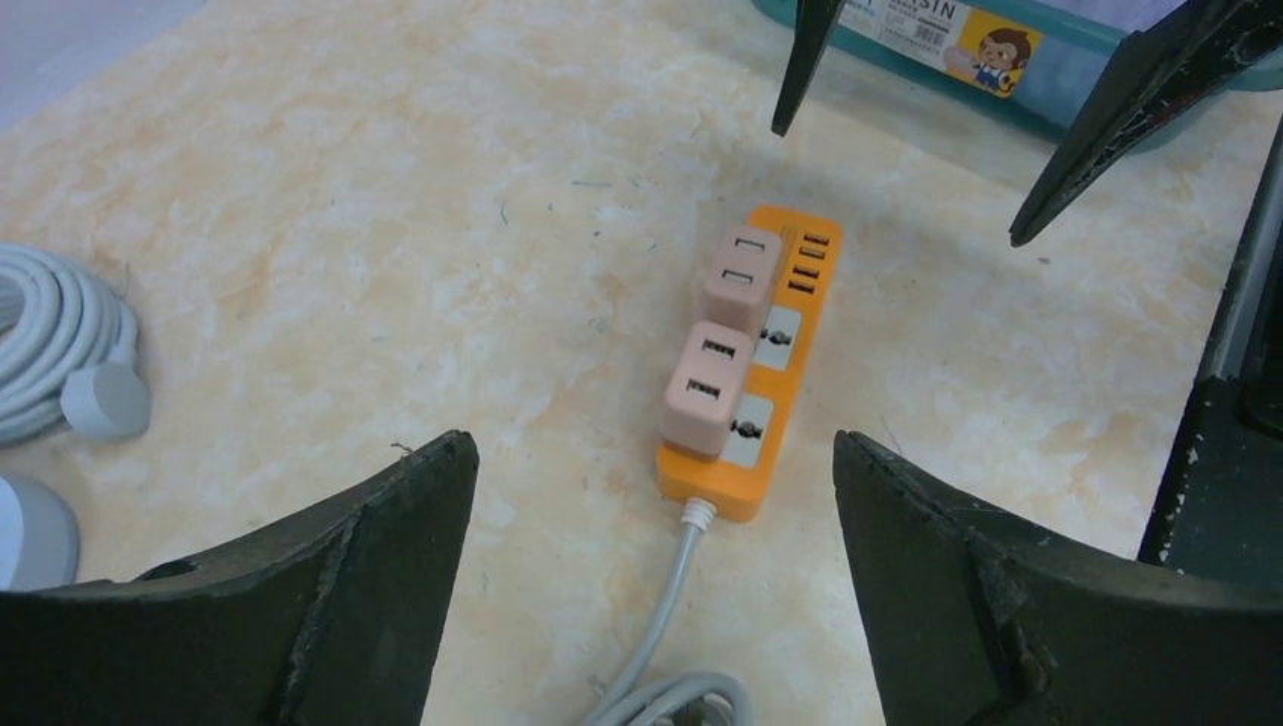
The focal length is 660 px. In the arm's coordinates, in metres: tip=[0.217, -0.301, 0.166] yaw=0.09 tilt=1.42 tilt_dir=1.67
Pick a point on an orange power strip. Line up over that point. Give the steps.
Orange power strip: pixel (728, 480)
Where the gripper would land: (672, 594)
Offset right in the picture ≈ 0.024 m
Offset up in the picture ≈ 0.040 m
Picture right, in the arm's axes = (cos(yaw), sin(yaw)) = (cos(0.09), sin(0.09)) = (0.996, 0.090)
Picture up, in the arm's axes = (-sin(yaw), cos(yaw)) = (-0.090, 0.996)
Move = offset right × picture right + offset up × picture up = 0.024 × (0.996, 0.090) + 0.040 × (-0.090, 0.996) = (0.020, 0.042) m
Target = tip + move = (0.217, -0.301) + (0.020, 0.042) = (0.237, -0.259) m
Distance to move = √(0.020² + 0.042²) = 0.047 m
Lined up before moving (within 0.02 m)? 0.047 ≥ 0.02, so no
